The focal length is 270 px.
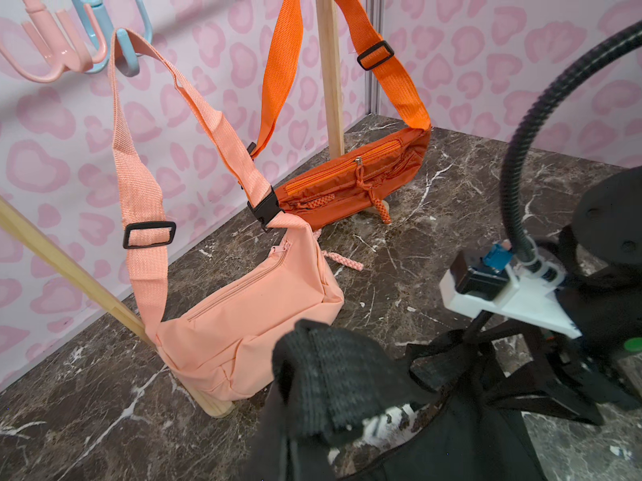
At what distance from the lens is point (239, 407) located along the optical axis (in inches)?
13.57

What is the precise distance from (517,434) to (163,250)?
402mm

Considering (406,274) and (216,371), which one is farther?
(406,274)

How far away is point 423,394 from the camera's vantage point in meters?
0.314

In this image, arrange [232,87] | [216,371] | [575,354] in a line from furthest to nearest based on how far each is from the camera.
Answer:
[232,87] > [216,371] > [575,354]

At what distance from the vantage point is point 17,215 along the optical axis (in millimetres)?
172

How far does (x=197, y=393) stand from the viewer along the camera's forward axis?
1.134ft

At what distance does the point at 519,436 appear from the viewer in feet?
0.990

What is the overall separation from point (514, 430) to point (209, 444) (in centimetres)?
34.0

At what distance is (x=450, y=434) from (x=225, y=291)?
31.3cm

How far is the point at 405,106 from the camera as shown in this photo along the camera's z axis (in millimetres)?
448

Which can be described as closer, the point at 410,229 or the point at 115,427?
the point at 115,427

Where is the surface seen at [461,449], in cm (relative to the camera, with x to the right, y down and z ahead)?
(14.2, 20.3, 30.0)

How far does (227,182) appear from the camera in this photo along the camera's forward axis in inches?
23.63

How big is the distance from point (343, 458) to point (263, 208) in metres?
0.300

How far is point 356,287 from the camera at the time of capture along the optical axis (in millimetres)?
451

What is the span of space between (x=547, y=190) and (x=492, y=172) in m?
0.093

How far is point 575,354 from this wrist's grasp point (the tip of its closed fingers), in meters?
0.237

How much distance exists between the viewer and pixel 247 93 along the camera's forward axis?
555 mm

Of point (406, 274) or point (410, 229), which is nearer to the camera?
point (406, 274)

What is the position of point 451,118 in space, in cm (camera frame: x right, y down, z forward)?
(34.2, -30.7, 77.4)

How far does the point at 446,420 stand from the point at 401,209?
1.121 feet

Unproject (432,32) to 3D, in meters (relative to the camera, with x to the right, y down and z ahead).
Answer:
(0.262, -0.468, 0.686)

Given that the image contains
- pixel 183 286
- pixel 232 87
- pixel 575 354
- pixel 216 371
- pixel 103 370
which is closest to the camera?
pixel 575 354

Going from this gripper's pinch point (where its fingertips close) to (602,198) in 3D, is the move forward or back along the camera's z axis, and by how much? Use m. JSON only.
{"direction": "forward", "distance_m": 0.096}

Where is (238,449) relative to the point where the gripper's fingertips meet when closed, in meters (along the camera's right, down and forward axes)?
(-0.088, 0.186, 0.221)

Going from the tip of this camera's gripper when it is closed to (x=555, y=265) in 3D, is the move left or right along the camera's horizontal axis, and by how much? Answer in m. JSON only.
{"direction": "right", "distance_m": 0.193}
